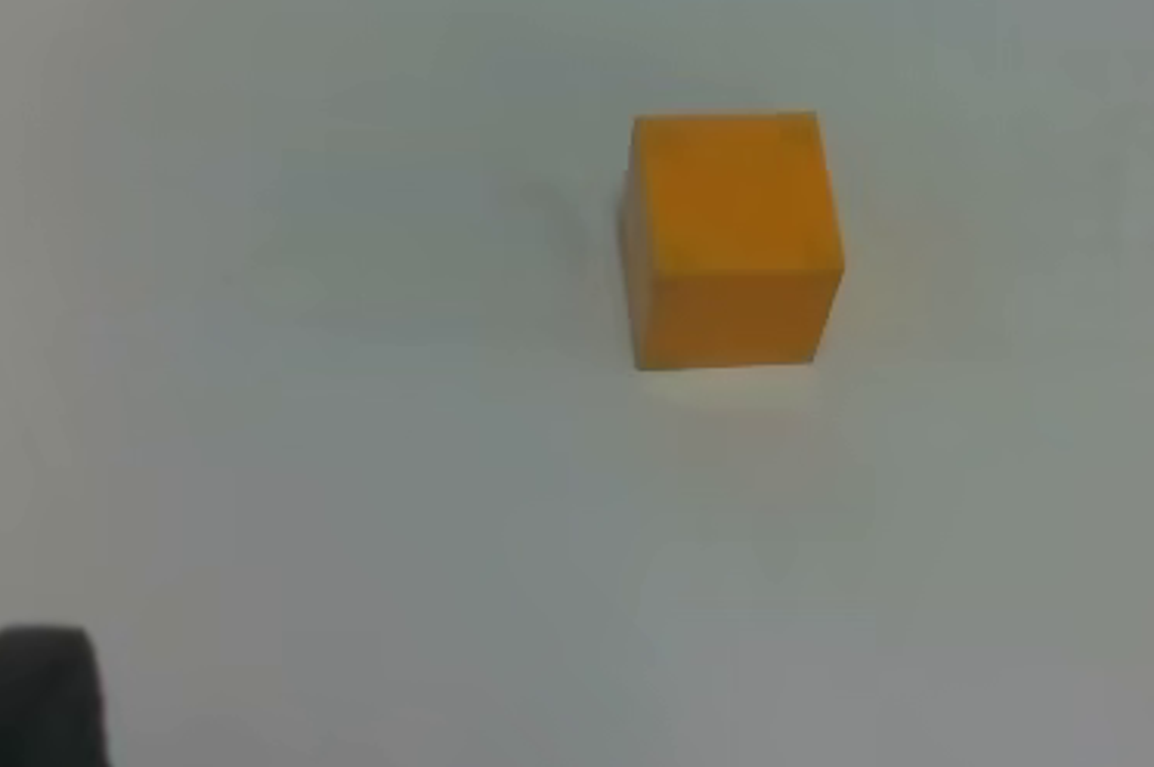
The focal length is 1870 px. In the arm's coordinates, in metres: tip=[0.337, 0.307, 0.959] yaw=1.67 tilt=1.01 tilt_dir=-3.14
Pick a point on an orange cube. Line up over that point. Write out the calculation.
Orange cube: pixel (737, 242)
Going straight down, the gripper lands: below the picture
Error right in the picture ≈ 0.034 m
Error up in the picture ≈ 0.157 m
Picture right, in the arm's axes = (cos(yaw), sin(yaw)) = (cos(1.67), sin(1.67)) = (-0.099, 0.995)
Picture up, in the arm's axes = (-sin(yaw), cos(yaw)) = (-0.995, -0.099)
Move = error right × picture right + error up × picture up = 0.034 × (-0.099, 0.995) + 0.157 × (-0.995, -0.099) = (-0.160, 0.018) m
Target = tip + move = (0.337, 0.307) + (-0.160, 0.018) = (0.177, 0.325) m
Length of the move = √((-0.160)² + 0.018²) = 0.161 m
Lined up before moving (within 0.02 m)? 0.161 ≥ 0.02, so no
